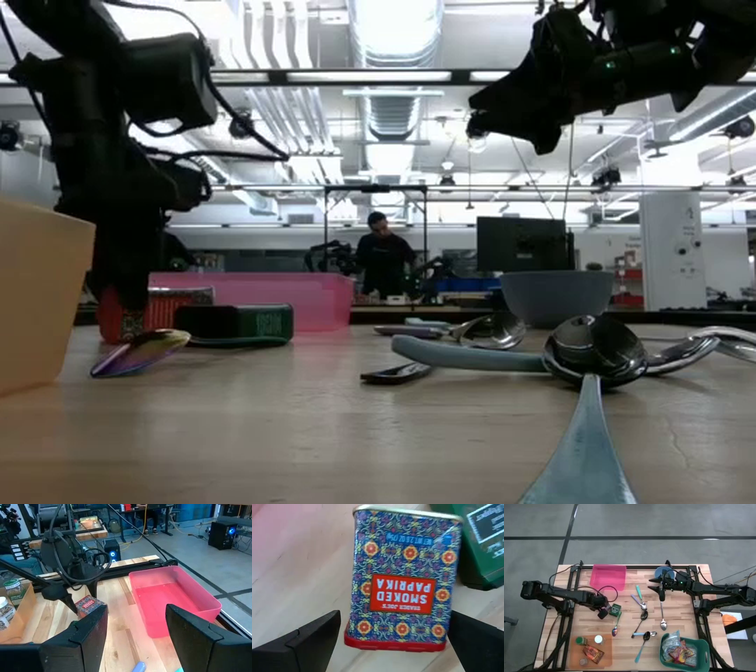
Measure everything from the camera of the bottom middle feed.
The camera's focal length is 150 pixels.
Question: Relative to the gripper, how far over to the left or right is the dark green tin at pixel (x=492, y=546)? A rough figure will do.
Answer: 6 centimeters right or so.

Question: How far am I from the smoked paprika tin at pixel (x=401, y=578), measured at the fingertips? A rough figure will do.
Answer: My estimate: 4 centimeters.

